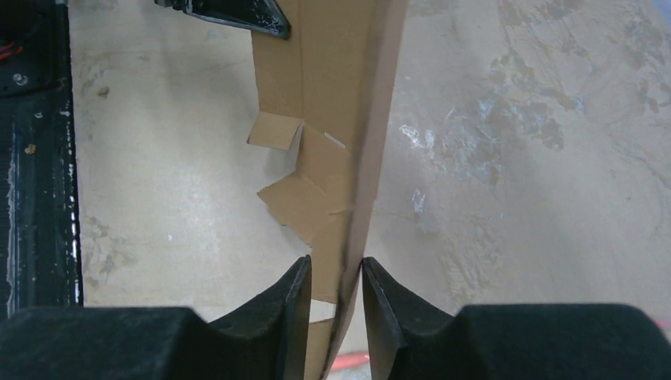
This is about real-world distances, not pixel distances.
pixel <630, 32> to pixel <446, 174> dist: 285 millimeters
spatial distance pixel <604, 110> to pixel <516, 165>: 120 millimeters
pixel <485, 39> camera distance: 403 millimeters
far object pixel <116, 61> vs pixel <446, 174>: pixel <116, 61>
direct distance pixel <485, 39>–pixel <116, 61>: 452 millimeters
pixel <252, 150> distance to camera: 380 millimeters
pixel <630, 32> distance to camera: 396 millimeters
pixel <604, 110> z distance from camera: 370 millimeters
